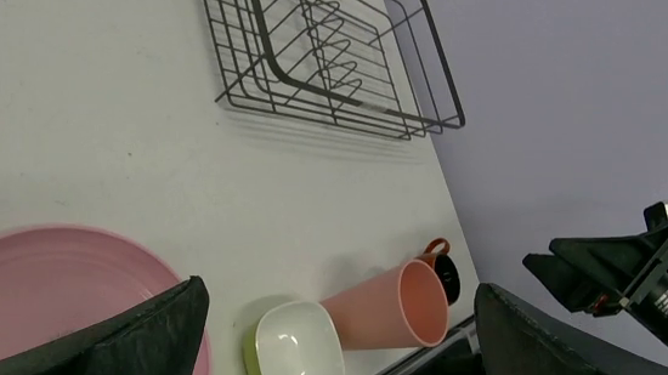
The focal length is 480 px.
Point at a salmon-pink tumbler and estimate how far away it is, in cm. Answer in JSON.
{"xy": [396, 310], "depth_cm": 44.1}
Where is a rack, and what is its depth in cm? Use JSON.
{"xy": [320, 43], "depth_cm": 69.4}
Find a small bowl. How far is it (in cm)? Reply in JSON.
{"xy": [293, 357], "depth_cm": 48.8}
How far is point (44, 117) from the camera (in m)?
0.37
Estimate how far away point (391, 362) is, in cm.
61.0
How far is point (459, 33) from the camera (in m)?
0.89
